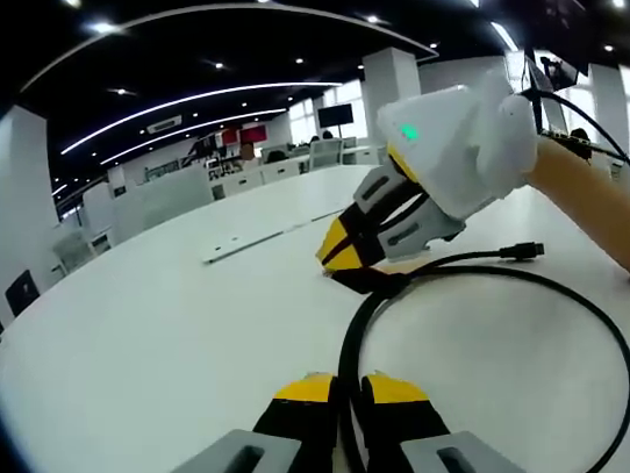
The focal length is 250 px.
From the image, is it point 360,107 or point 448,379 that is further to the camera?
point 360,107

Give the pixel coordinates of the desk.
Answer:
(130, 332)

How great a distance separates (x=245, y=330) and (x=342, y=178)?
2.158ft

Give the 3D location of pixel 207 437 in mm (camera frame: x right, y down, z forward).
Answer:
(-64, 107, 91)

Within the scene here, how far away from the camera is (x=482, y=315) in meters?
0.14

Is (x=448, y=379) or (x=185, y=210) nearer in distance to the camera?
(x=448, y=379)

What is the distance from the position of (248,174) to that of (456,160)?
2364 millimetres

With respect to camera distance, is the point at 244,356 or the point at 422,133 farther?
the point at 244,356

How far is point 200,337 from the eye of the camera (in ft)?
0.58

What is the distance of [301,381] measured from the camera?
90 mm

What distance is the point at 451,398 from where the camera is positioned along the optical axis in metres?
0.09

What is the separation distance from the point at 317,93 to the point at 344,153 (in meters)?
4.08

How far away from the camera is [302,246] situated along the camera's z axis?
312 mm

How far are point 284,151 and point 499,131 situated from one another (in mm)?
3801

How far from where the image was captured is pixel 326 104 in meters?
5.77

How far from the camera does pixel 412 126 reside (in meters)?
0.10

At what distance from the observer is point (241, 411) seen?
4.26 inches

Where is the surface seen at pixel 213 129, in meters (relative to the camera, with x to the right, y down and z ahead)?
(-2.981, -3.089, 6.182)
